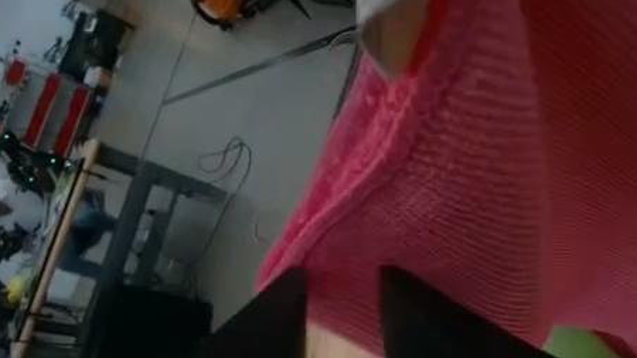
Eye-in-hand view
[request] Does pixel (111,334) or pixel (249,119) sit farther from the camera?
[reply] Pixel (249,119)
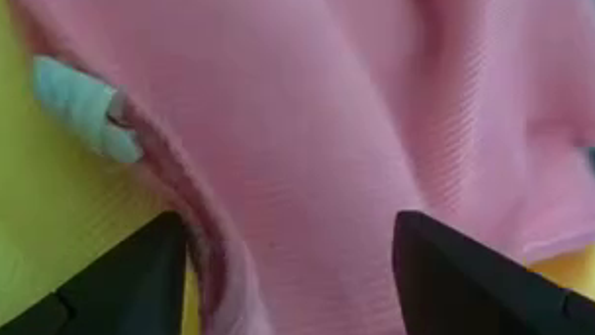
[request] Does pixel (415,243) or pixel (253,20) sit farther from the camera?
[reply] Pixel (253,20)
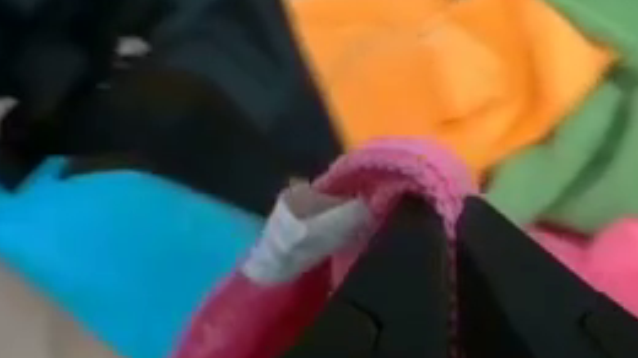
[request] Does pixel (396,1) or pixel (545,346) sit farther from the camera?
[reply] Pixel (396,1)
